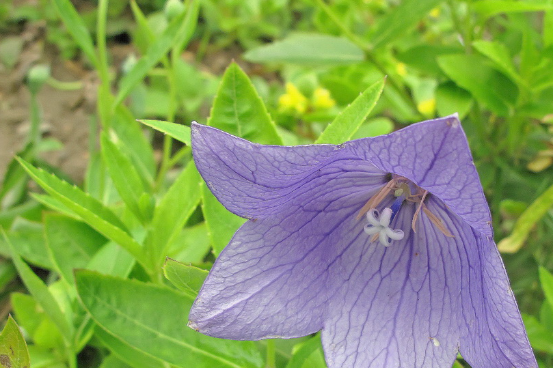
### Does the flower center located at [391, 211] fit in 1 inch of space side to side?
Yes

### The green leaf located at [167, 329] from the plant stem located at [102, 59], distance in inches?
3.2 inches

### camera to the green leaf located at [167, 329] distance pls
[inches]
7.3 inches

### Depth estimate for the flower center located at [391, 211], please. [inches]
7.2 inches

